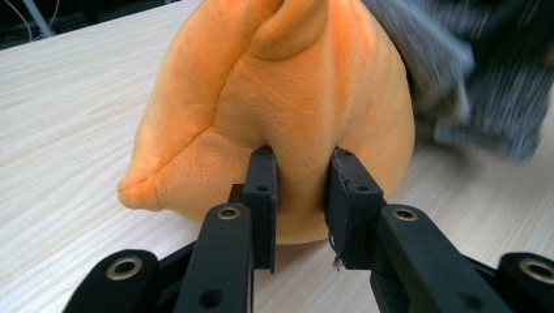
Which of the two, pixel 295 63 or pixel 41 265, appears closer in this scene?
pixel 295 63

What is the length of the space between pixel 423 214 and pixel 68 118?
269mm

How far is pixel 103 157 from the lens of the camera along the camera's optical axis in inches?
8.07

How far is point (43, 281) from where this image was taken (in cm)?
14.8

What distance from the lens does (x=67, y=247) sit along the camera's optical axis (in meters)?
0.16

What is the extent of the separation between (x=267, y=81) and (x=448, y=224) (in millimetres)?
146

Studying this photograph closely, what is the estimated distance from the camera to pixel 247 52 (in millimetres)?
105

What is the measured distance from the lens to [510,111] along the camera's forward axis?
0.523 feet

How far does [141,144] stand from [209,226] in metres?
0.07

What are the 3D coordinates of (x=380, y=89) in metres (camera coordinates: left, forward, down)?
(-0.042, 0.115, -0.027)

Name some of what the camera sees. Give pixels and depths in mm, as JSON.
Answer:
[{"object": "grey cloth", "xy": [482, 91], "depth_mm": 164}, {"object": "orange plush toy", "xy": [288, 98], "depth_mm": 98}]

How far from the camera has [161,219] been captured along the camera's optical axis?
0.17 m

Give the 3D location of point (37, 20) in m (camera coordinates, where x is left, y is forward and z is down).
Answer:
(1.315, 1.544, -0.750)

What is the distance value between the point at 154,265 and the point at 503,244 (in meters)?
0.19

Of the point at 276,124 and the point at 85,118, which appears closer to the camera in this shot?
the point at 276,124

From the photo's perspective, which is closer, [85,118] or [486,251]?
[486,251]

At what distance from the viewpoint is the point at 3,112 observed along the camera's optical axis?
236 mm

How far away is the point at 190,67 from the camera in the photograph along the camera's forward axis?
0.11 metres
